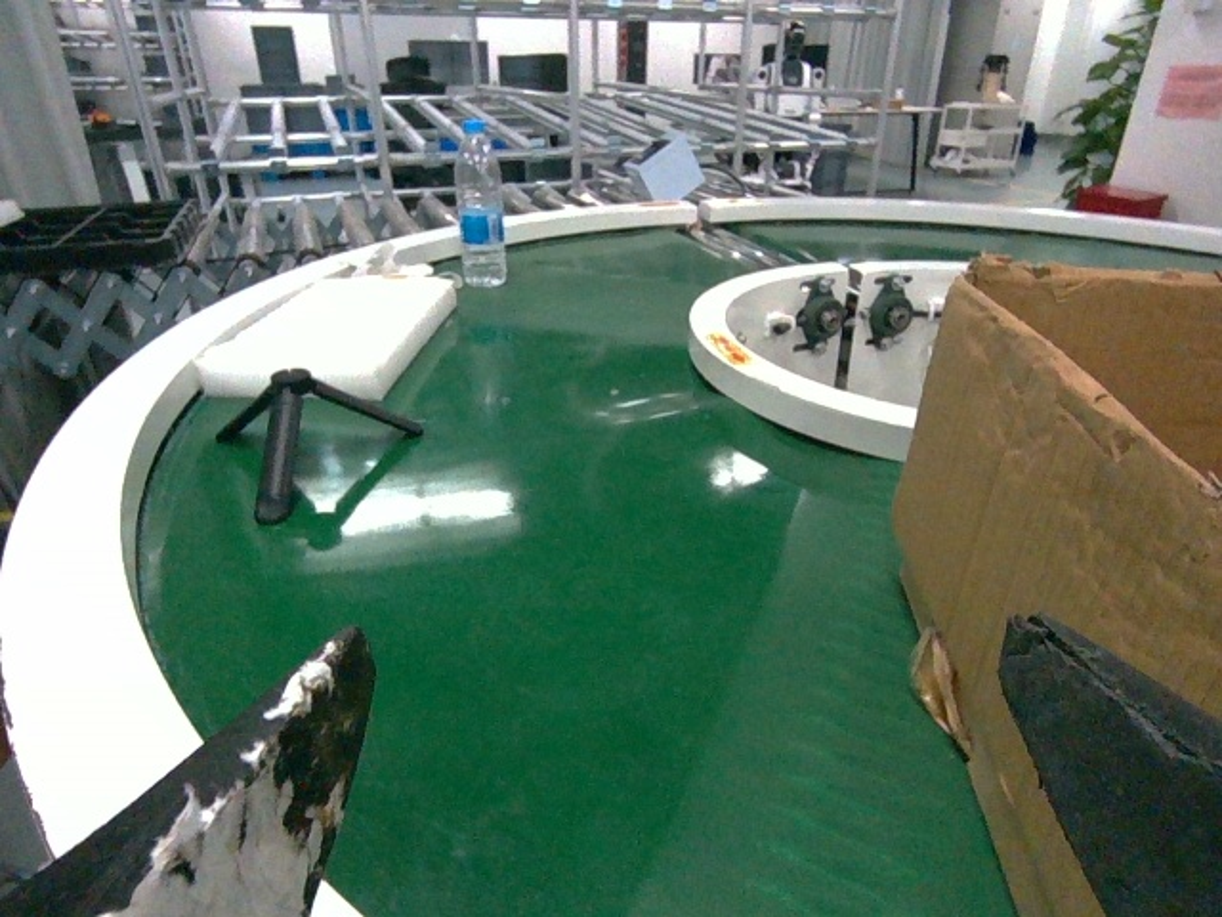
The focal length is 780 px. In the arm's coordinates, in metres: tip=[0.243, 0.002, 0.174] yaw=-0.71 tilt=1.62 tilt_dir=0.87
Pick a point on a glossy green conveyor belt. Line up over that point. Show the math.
Glossy green conveyor belt: at (573, 575)
Going straight down, the gripper lands: below the image
Gap right in the image ≈ -0.043 m
Gap up in the image ≈ 0.331 m
Image right, in the arm's axes = (cos(yaw), sin(yaw)) = (cos(-0.71), sin(-0.71)) = (0.758, -0.652)
Image up, in the arm's axes = (-sin(yaw), cos(yaw)) = (0.652, 0.758)
Move = gap right × image right + gap up × image up = -0.043 × (0.758, -0.652) + 0.331 × (0.652, 0.758) = (0.183, 0.279) m
Goal = tip + move = (0.243, 0.002) + (0.183, 0.279) = (0.426, 0.281) m
Distance to move = √(0.183² + 0.279²) = 0.334 m
Lined up already (within 0.02 m)? 0.334 ≥ 0.02, so no
